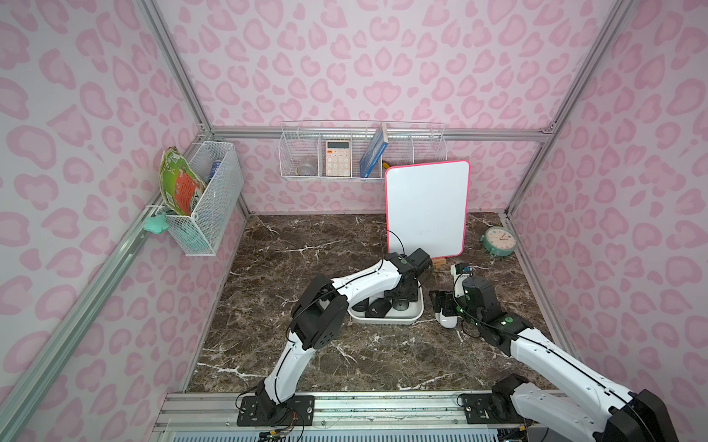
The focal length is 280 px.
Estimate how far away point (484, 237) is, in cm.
109.7
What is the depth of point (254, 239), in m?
1.15
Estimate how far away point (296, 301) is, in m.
0.97
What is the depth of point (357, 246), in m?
1.11
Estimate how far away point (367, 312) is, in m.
0.91
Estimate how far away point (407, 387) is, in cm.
78.9
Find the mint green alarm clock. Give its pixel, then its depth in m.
(498, 241), 1.090 m
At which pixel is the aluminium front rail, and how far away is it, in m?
(219, 411), 0.766 m
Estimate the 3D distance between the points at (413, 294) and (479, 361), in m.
0.28
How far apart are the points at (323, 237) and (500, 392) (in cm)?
78.8
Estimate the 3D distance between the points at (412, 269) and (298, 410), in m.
0.49
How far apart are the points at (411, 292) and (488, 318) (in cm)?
25.2
